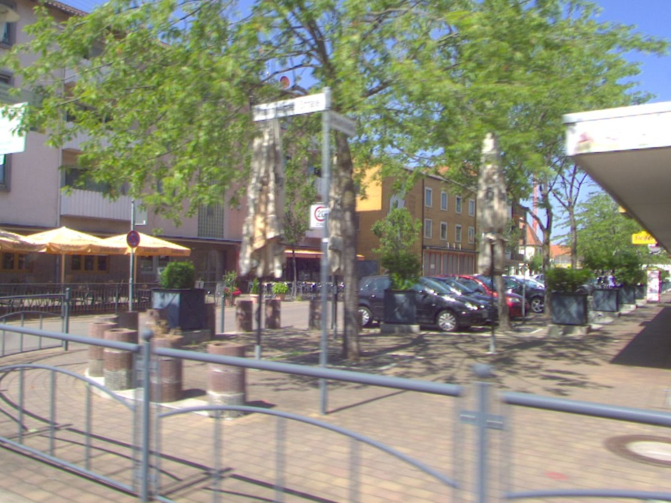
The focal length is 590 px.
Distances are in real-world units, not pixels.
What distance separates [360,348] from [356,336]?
1.19 feet

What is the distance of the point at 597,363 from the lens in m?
8.82

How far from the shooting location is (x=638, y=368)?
8.37 m

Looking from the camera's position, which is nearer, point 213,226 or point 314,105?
point 314,105

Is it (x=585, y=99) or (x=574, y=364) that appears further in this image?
(x=574, y=364)

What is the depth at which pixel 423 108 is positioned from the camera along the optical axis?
7090 mm

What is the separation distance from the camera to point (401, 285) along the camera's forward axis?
12629mm

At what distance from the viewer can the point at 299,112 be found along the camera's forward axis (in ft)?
18.4

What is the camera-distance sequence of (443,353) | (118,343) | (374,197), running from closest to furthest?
(118,343) < (443,353) < (374,197)

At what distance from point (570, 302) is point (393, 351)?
18.3 feet

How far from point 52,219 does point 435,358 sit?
2136cm

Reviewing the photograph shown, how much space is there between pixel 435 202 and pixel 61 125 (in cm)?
4948

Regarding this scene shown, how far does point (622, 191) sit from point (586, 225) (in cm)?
4331

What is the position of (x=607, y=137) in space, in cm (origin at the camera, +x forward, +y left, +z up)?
(708, -316, 128)

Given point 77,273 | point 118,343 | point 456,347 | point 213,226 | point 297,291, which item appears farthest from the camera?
point 213,226

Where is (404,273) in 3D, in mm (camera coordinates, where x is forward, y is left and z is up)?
(12785, -1475, -459)

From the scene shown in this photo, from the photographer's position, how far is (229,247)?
3374cm

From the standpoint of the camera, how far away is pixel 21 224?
23.5 metres

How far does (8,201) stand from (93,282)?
5503 mm

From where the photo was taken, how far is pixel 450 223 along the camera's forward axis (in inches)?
2288

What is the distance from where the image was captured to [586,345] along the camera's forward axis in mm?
11197

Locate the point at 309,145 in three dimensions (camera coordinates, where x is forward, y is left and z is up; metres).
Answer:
(12.61, 0.58, 2.19)

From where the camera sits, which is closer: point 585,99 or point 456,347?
point 585,99
